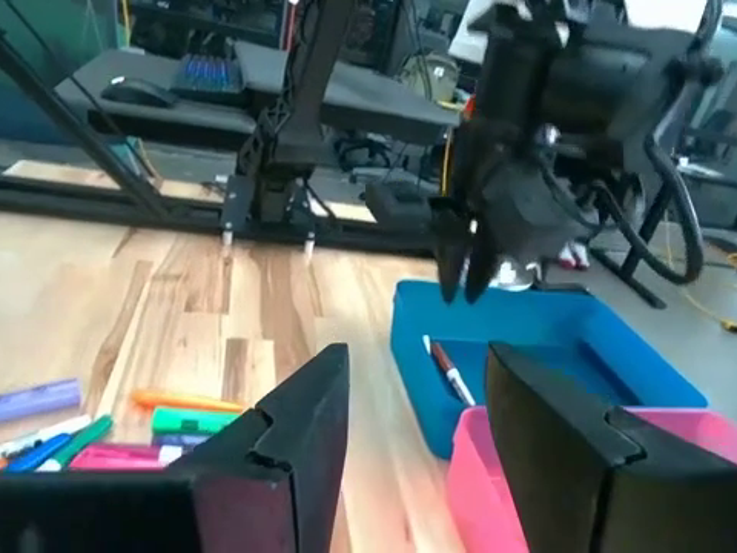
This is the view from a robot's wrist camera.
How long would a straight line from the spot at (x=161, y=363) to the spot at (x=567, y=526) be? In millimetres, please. 415
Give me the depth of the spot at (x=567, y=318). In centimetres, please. 57.8
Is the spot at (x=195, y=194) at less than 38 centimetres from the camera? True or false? False
